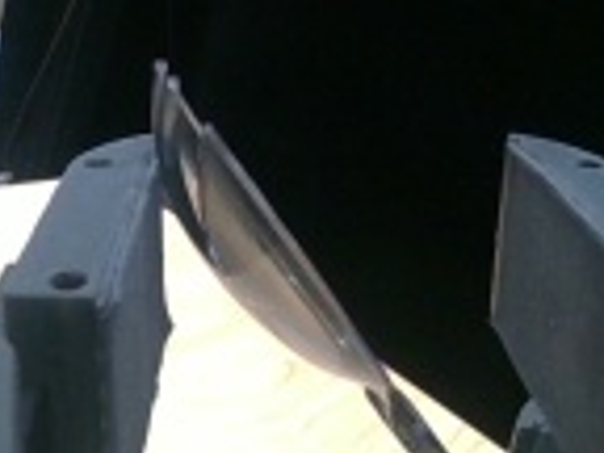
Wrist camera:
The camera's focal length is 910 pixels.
Quick one: the spot at (316, 10) or the spot at (48, 375), which is farther out from the camera?
the spot at (316, 10)
Quick one: the spot at (354, 2) or the spot at (580, 2), which is farther out from the camera?
the spot at (354, 2)
Quick one: the spot at (291, 174) or the spot at (6, 396), which is farther out from the camera?
the spot at (291, 174)
distance camera the spot at (417, 278)
Spell it out.
one hundred thirty-five centimetres
Measure the straight-line distance from the spot at (354, 2) to the spot at (6, 396). Spell it out.
one hundred thirty-six centimetres
